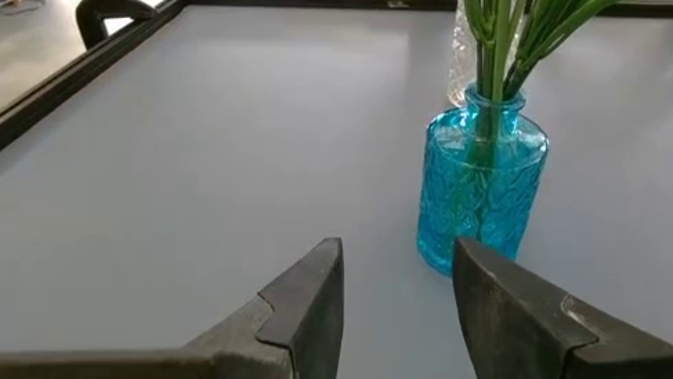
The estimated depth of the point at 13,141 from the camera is four hundred two millimetres.
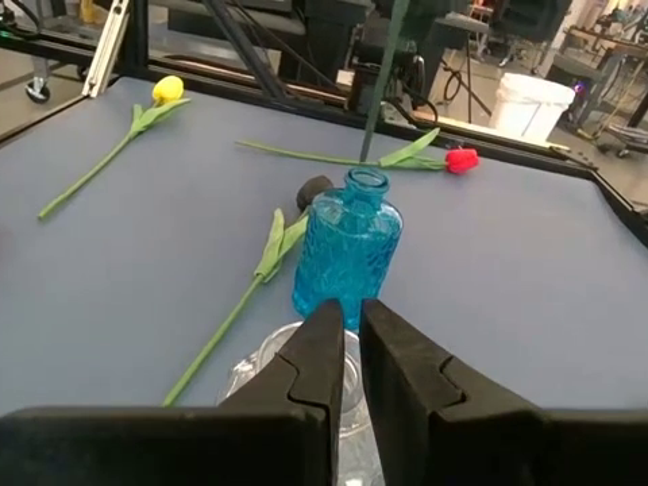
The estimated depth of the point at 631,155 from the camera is four thousand one hundred eighty-six millimetres.
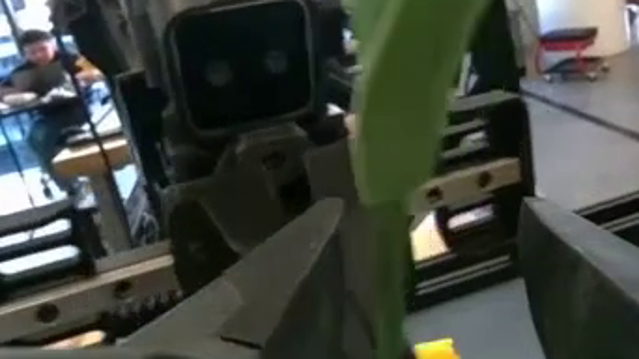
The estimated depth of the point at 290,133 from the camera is one hundred eighty-seven millimetres.
